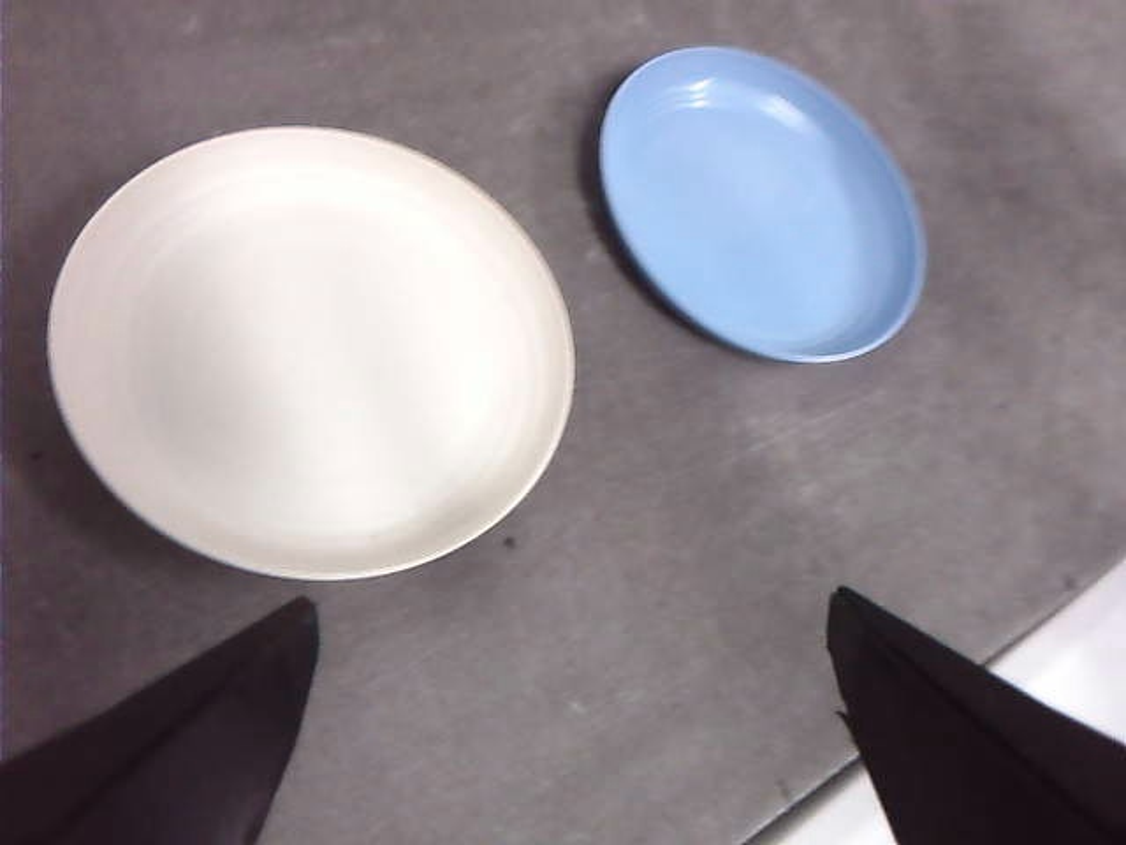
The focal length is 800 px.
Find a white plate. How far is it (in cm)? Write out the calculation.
Location: (310, 349)
Edge pixels: (48, 353), (574, 353)
Apparent size = 574 − 48 = 526 px
Real size ≈ 20.6 cm
Distance = focal length × real size ÷ apparent size = 800 × 20.6 ÷ 526 = 31.3 cm
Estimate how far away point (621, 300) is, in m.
0.416
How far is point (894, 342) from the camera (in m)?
0.471
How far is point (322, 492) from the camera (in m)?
0.326
